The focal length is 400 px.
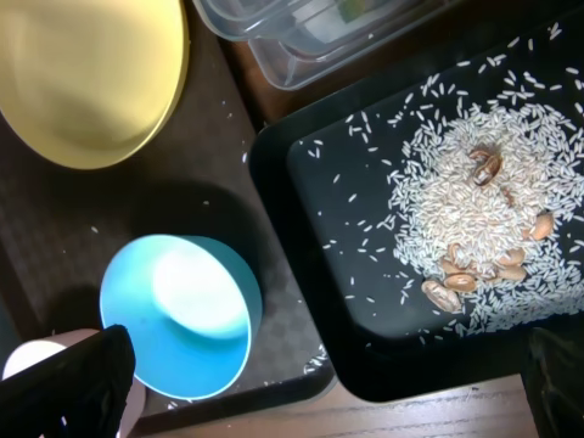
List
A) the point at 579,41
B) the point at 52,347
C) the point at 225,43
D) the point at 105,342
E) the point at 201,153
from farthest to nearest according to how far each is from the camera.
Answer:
the point at 52,347
the point at 201,153
the point at 225,43
the point at 579,41
the point at 105,342

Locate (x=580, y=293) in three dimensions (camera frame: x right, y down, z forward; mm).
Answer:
(177, 46, 227)

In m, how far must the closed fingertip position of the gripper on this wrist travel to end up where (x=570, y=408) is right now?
0.05

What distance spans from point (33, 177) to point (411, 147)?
0.32 m

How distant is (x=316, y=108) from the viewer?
0.803ft

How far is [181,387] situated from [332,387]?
110mm

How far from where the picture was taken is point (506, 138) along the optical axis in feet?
0.74

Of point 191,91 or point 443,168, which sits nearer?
point 443,168

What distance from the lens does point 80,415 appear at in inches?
3.18

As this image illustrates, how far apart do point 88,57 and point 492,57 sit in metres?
0.29

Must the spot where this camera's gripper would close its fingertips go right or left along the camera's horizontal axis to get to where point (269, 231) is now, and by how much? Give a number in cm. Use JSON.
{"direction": "left", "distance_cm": 2.3}

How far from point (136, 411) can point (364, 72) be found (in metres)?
0.34

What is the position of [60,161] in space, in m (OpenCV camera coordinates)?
(-0.184, -0.046, 0.328)

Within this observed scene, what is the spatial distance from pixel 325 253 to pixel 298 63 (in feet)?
0.43

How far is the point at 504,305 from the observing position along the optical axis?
0.24 m

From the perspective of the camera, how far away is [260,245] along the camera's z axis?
0.30 meters

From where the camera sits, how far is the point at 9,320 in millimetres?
398

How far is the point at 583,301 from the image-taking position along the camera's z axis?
227 millimetres

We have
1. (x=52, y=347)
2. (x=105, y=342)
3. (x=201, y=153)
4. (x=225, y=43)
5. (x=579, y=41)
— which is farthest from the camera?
(x=52, y=347)

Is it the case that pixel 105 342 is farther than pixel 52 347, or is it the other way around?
pixel 52 347

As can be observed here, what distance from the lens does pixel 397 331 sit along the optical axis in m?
0.27

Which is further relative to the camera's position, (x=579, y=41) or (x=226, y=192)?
(x=226, y=192)

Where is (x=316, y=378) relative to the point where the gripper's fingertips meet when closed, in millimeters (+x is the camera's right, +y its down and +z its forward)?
(12, 87, 204)

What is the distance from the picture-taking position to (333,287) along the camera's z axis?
28.3cm

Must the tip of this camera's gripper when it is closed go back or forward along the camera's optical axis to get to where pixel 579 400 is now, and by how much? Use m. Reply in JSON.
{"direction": "back", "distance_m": 0.024}

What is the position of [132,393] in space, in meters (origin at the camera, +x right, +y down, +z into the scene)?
(-0.137, 0.151, 0.351)
